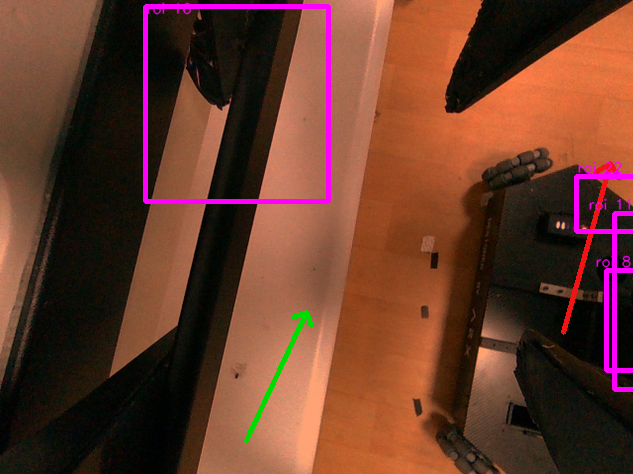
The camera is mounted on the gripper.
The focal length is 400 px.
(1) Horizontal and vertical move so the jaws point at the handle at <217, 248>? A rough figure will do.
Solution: left by 0.03 metres and up by 0.03 metres
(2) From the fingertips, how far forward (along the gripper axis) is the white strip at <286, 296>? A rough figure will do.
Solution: 0.12 metres
